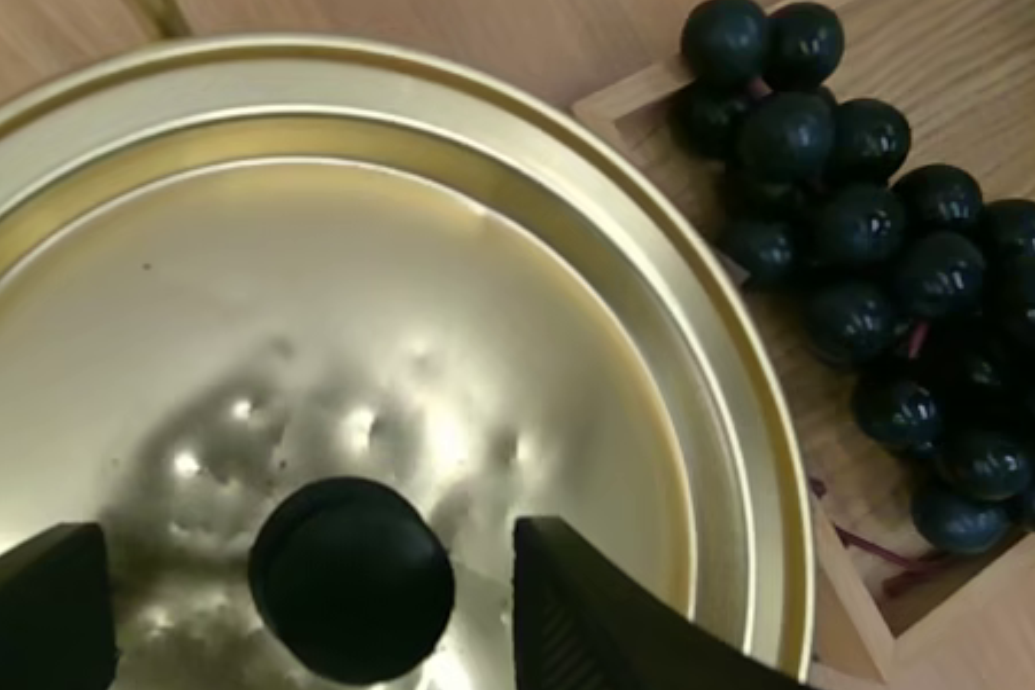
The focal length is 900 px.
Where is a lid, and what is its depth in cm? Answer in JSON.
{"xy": [214, 278], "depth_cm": 14.2}
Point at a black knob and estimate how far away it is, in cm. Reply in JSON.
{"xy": [352, 578], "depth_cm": 11.3}
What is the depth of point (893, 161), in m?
0.211
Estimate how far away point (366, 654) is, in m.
0.113
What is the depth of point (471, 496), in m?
0.144
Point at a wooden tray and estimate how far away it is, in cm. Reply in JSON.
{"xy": [978, 28], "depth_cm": 26.7}
